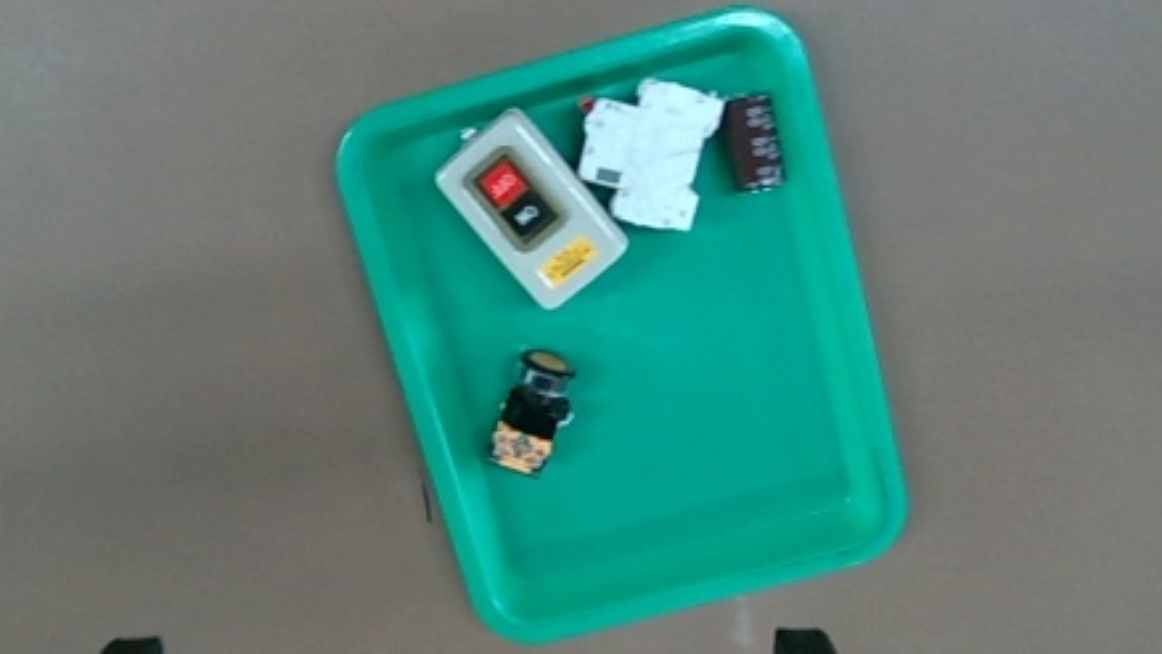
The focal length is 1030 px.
Prompt: For my lab report, what is the width of the green tray?
Response: approximately 27.0 centimetres

Prompt: How far away from the viewer does the green tray sit?
Response: approximately 62.4 centimetres

